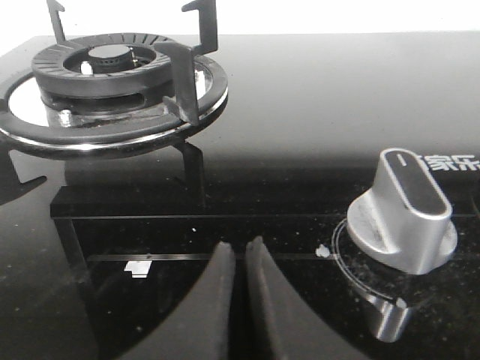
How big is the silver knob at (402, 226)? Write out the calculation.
Actual size ≈ 4.1 cm
Opposite edges: (382, 261), (432, 177)
Apparent size = √((432 - 382)² + (261 - 177)²) = 98 px
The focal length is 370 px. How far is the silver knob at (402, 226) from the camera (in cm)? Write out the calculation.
Depth = focal length × actual size / apparent size = 370 × 4.1 / 98 = 15.5 cm
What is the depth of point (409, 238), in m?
0.143
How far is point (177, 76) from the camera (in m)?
0.234
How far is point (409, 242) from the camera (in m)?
0.144
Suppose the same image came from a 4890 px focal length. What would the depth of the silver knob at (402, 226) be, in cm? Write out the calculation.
Depth = focal length × actual size / apparent size = 4890 × 4.1 / 98 = 204.6 cm
